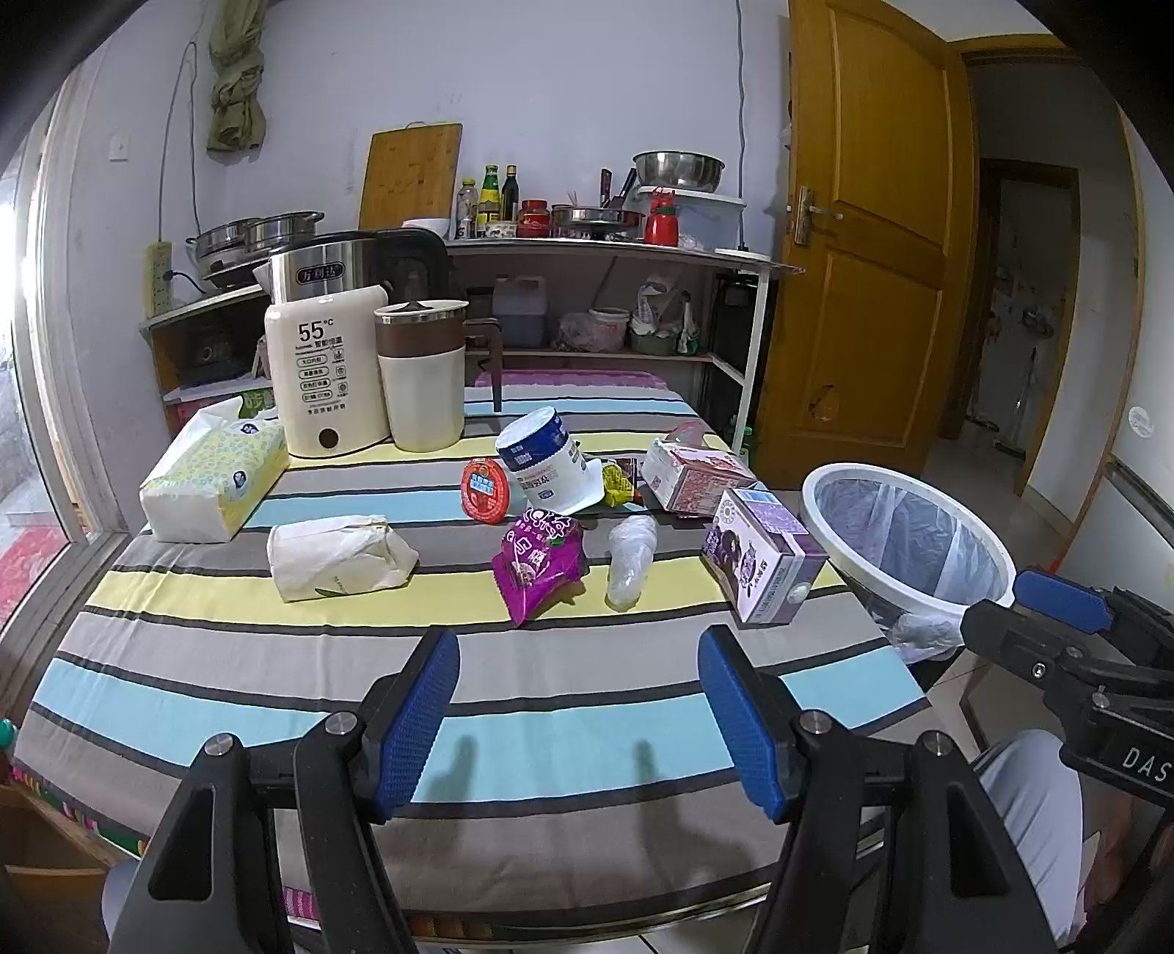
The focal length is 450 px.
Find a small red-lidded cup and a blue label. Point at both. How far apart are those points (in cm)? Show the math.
Small red-lidded cup: pixel (485, 491), depth ≈ 31.1 cm
Blue label: pixel (535, 444), depth ≈ 28.4 cm
Gap in the image plane ≈ 4.7 cm
Depth gap = 31.1 - 28.4 = 2.7 cm
Distance = √(gap in the image plane² + depth gap²) = √(4.7² + 2.7²) = 5.4 cm
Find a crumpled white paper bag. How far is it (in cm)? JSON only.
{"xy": [334, 558], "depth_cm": 23.3}
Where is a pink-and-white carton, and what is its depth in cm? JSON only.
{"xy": [694, 478], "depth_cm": 30.3}
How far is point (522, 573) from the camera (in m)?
0.24
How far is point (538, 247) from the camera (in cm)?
91.9
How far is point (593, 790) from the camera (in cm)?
16.0
